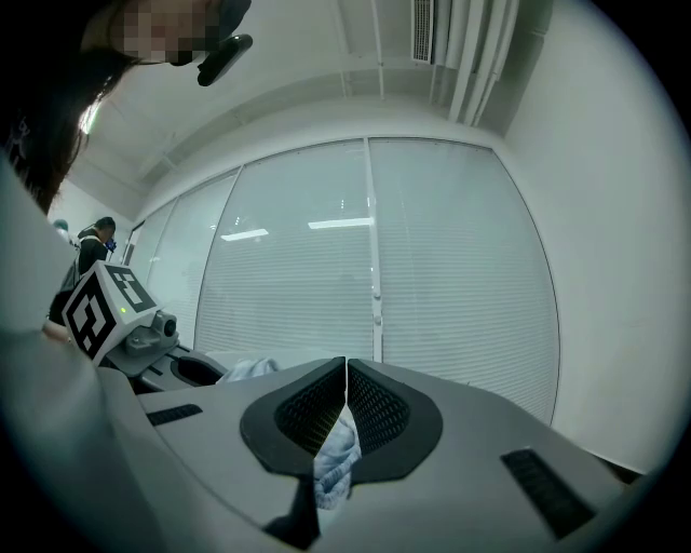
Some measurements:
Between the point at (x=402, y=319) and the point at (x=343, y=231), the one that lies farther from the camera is the point at (x=343, y=231).
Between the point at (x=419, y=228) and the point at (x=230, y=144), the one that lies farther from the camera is the point at (x=230, y=144).
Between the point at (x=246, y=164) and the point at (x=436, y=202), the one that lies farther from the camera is the point at (x=246, y=164).
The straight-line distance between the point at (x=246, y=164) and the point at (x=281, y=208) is 30.6 inches.
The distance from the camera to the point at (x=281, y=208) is 35.6 inches.
